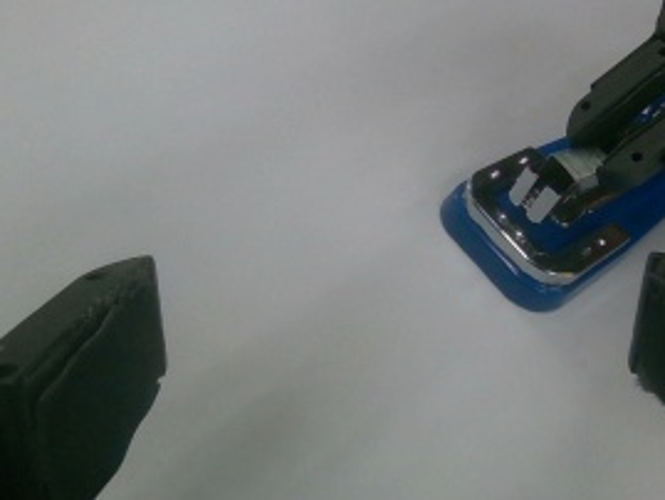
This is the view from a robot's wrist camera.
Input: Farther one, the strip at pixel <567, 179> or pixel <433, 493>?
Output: strip at pixel <567, 179>
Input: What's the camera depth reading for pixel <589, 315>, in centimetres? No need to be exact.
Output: 19
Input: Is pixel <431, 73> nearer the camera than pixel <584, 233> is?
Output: nope
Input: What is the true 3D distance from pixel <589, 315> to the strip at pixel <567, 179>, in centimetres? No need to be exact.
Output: 5
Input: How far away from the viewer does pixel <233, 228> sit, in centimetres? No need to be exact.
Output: 18
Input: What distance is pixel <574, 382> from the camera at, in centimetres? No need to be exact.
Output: 17
